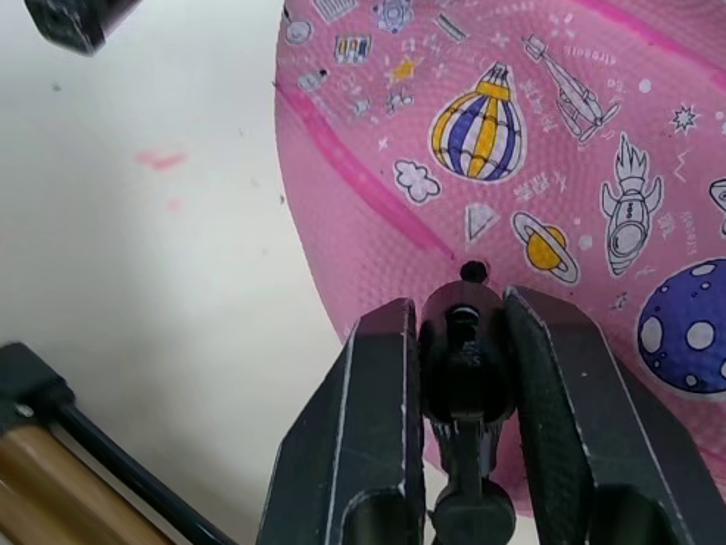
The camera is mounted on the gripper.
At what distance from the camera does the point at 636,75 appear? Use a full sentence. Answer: Measured from the camera, the point at 636,75 is 4.5 inches away.
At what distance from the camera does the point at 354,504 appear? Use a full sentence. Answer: Measured from the camera, the point at 354,504 is 2.3 inches away.
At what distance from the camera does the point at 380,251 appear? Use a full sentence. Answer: Measured from the camera, the point at 380,251 is 5.2 inches away.
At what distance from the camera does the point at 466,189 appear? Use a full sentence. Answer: Measured from the camera, the point at 466,189 is 4.9 inches away.
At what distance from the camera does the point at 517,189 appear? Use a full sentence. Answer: Measured from the camera, the point at 517,189 is 4.8 inches away.
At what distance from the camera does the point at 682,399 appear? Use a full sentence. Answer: Measured from the camera, the point at 682,399 is 3.5 inches away.
